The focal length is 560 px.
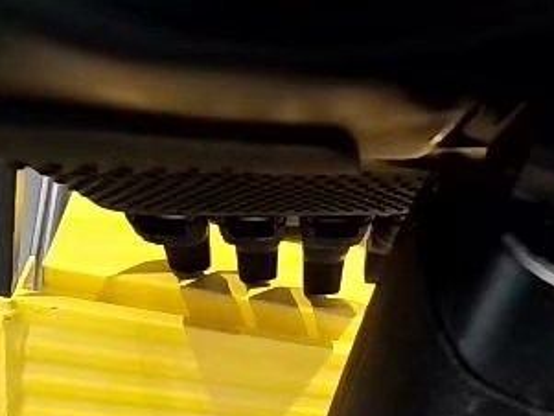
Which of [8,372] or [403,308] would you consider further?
[8,372]

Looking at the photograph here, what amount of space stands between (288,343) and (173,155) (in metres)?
0.127

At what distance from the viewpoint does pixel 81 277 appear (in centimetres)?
18.6

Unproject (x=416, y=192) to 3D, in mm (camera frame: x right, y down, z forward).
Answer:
(19, -2, 75)

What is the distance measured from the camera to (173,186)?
8.5 centimetres

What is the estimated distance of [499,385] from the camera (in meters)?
0.062

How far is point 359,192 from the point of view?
7.9cm

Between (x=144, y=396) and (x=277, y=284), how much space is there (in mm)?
61

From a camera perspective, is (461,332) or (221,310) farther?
(221,310)

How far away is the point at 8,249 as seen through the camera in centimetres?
17.6

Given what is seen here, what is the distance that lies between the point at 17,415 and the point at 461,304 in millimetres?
180

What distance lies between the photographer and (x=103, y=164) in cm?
7.3

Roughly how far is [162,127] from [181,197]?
0.077 feet

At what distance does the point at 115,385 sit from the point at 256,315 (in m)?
0.054

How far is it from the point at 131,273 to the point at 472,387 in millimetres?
145

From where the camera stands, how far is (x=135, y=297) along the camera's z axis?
18.7 cm

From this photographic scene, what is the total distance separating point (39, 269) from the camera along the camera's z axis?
0.187 metres

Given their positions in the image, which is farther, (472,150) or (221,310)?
(221,310)

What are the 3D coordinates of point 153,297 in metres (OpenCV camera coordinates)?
(-0.041, 0.030, 0.188)

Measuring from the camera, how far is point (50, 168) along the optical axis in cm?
7.4

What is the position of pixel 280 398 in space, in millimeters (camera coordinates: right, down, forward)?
(1, 68, 193)
